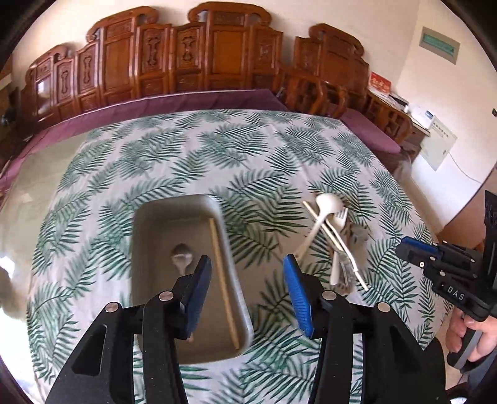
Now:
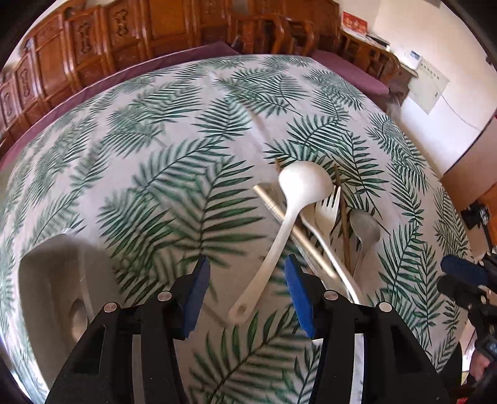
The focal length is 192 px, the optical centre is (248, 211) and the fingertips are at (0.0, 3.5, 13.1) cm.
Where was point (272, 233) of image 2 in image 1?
[310, 226]
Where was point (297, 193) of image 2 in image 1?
[325, 206]
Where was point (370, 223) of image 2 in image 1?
[363, 233]
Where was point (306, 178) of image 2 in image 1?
[330, 199]
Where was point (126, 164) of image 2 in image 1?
[223, 173]
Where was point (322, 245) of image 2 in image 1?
[336, 235]
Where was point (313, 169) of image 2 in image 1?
[334, 196]
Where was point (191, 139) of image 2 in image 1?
[265, 169]
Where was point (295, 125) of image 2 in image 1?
[325, 173]
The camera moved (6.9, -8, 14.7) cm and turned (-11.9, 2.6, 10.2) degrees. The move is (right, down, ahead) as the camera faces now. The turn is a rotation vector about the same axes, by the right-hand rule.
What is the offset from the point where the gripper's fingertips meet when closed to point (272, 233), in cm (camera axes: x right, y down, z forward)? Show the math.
Match in image 1: (310, 226)
Lens distortion: small
Corrected for the turn = (310, 226) rotated by (11.9, -2.6, -10.2) degrees = (299, 176)
Disparity in y = 176 - 233 = -57 px
Pixels from centre = 176 - 211 = -35 px
Depth = (focal length × move down - pixels from centre × move ahead) / disparity = (192 × (-8) - (-35) × 14.7) / (-57) = (-1536 - (-514.5)) / (-57) = -1021.5 / (-57) = 17.9 cm
Right of the camera = (x - centre x) × depth / focal length = (272 - 248) × 17.9 / 192 = 2.2 cm
Down from the camera = (y - centre y) × depth / focal length = (233 - 211) × 17.9 / 192 = 2.1 cm
Offset = (right, down, depth) - fingertips = (2.2, 2.1, 17.9) - (0.0, 3.5, 13.1) = (2.2, -1.4, 4.8) cm
Between the fingers? no
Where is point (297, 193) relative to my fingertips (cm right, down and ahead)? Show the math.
Match in image 1: (325, 206)
Lens distortion: small
Corrected for the turn = (325, 206) rotated by (11.9, -2.6, -10.2) degrees = (312, 153)
Disparity in y = 153 - 193 = -40 px
Pixels from centre = 153 - 211 = -58 px
Depth = (focal length × move down - pixels from centre × move ahead) / disparity = (192 × (-8) - (-58) × 14.7) / (-40) = (-1536 - (-852.6)) / (-40) = -683.4 / (-40) = 17.1 cm
Right of the camera = (x - centre x) × depth / focal length = (297 - 248) × 17.1 / 192 = 4.4 cm
Down from the camera = (y - centre y) × depth / focal length = (193 - 211) × 17.1 / 192 = -1.6 cm
Offset = (right, down, depth) - fingertips = (4.4, -1.6, 17.1) - (0.0, 3.5, 13.1) = (4.4, -5.1, 4.0) cm
Between the fingers? no
